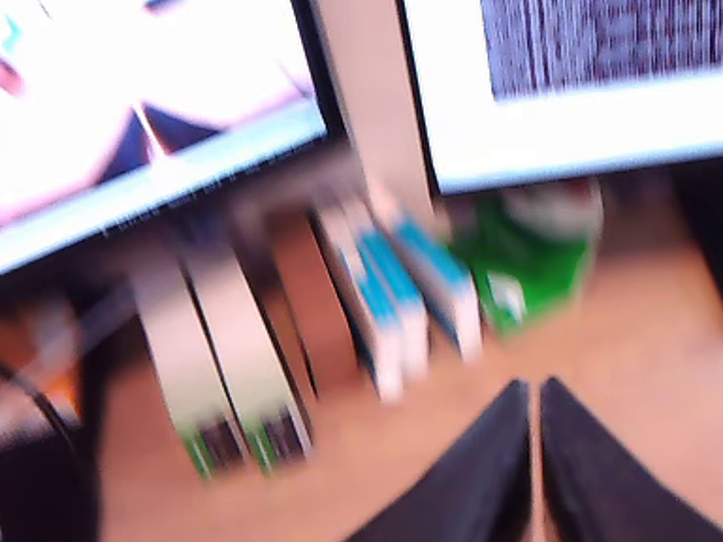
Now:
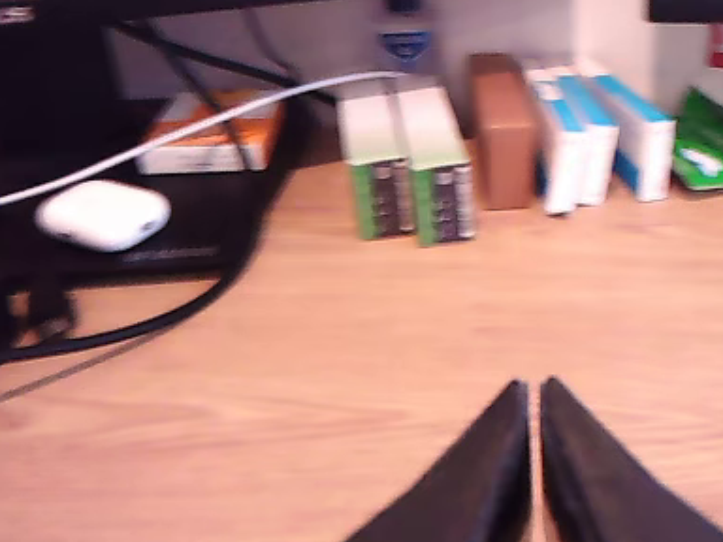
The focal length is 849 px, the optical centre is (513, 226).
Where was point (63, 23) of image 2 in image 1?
out of view
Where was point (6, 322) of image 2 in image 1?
out of view
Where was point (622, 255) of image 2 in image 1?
hidden
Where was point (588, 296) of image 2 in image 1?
hidden
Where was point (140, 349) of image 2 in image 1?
out of view
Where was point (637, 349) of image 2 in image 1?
out of view
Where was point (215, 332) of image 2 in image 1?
out of view
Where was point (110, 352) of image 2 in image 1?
out of view
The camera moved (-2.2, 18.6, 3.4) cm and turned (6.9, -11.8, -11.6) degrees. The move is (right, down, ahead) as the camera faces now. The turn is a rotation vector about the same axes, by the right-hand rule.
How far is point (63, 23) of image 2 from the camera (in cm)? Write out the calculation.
In image 1: out of view, so can't triangulate
Depth by eye ≈ 44.5 cm
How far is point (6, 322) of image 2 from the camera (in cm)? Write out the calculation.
In image 1: out of view, so can't triangulate
Depth by eye ≈ 39.3 cm
